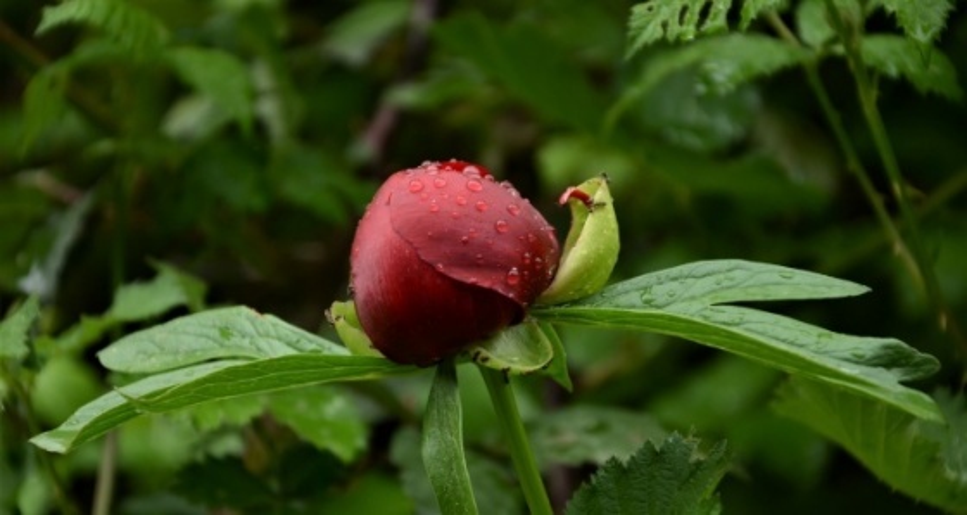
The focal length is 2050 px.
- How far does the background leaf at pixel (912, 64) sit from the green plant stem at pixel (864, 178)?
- about 4.1 cm
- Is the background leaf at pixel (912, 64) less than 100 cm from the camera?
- yep
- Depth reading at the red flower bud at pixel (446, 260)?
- about 47.8 cm
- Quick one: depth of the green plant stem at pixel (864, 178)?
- about 61.4 cm
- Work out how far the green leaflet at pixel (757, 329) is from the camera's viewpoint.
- about 45.4 cm
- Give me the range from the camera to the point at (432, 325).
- about 48.0 cm
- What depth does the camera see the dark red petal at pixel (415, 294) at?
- about 47.9 cm
